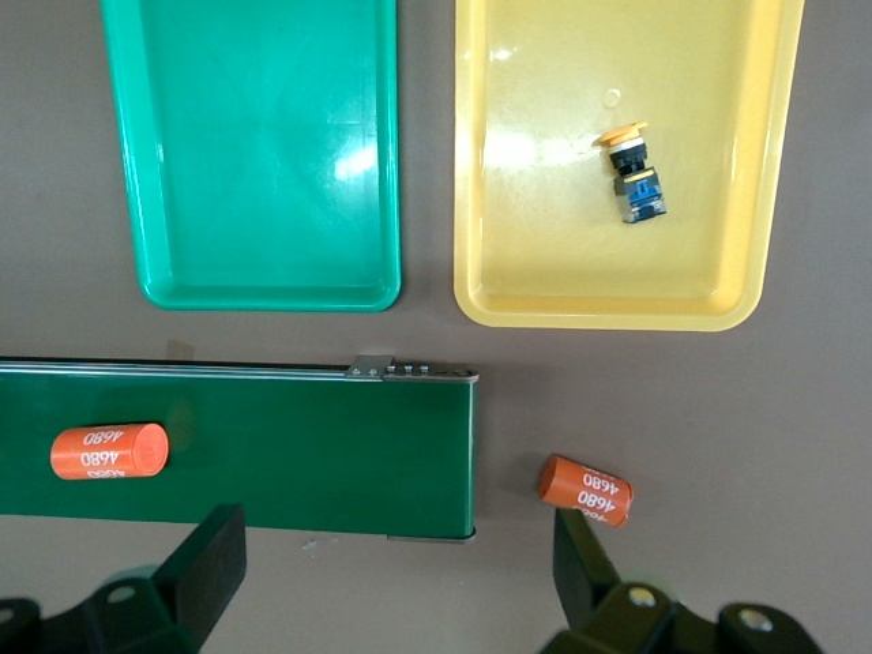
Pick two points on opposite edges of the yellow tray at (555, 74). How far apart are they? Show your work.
Real size: about 26.3 cm
Opposite edges: (455, 162), (778, 165)
Size in pixels = sqrt((778 - 455)^2 + (165 - 162)^2) = 323 px
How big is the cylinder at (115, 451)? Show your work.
Real size: about 10.1 cm
Opposite edges: (50, 455), (168, 448)
Size in pixels = sqrt((168 - 50)^2 + (455 - 448)^2) = 118 px
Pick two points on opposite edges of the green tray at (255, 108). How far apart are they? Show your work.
Real size: about 25.0 cm
Opposite edges: (123, 156), (397, 156)
Size in pixels = 397 - 123 = 274 px
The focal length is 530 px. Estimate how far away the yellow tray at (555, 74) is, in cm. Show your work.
Distance from the camera = focal length * real size / size in pixels = 530 * 26.3 / 323 = 43.2 cm
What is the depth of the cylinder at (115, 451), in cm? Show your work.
Distance from the camera = focal length * real size / size in pixels = 530 * 10.1 / 118 = 45.4 cm
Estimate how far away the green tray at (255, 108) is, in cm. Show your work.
Distance from the camera = focal length * real size / size in pixels = 530 * 25.0 / 274 = 48.4 cm
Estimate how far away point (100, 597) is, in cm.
10.3
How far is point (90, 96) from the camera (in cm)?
48.6
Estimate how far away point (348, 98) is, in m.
0.465
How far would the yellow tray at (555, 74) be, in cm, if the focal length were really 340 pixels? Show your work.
Distance from the camera = focal length * real size / size in pixels = 340 * 26.3 / 323 = 27.7 cm
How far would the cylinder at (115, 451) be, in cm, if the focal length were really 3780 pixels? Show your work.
Distance from the camera = focal length * real size / size in pixels = 3780 * 10.1 / 118 = 323.5 cm
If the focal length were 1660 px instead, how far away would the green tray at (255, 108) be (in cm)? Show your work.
Distance from the camera = focal length * real size / size in pixels = 1660 * 25.0 / 274 = 151.5 cm
